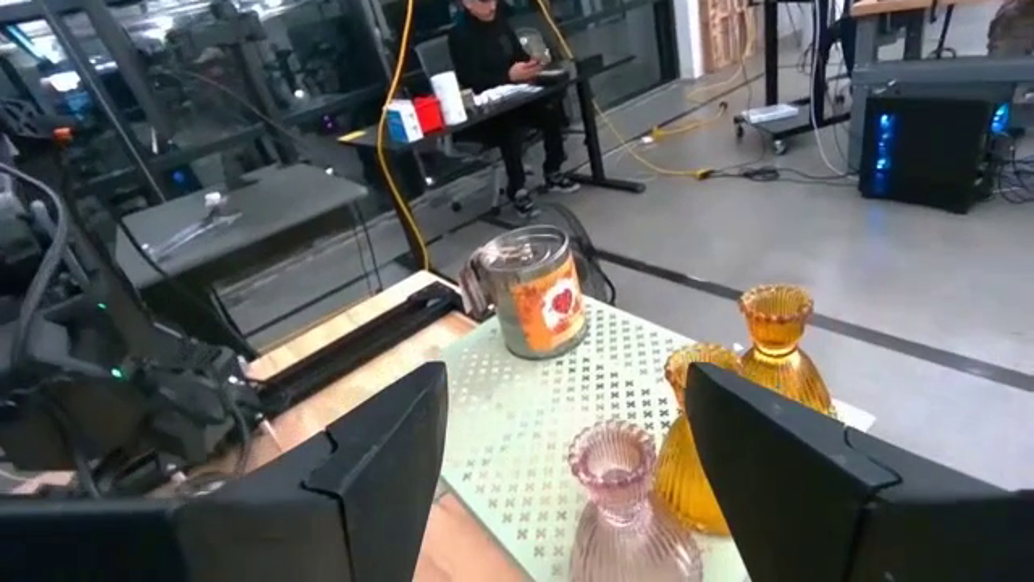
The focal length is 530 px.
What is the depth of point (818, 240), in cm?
227.8
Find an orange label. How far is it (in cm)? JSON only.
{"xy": [546, 298], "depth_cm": 41.8}
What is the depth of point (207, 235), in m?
0.989
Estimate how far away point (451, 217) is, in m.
3.531
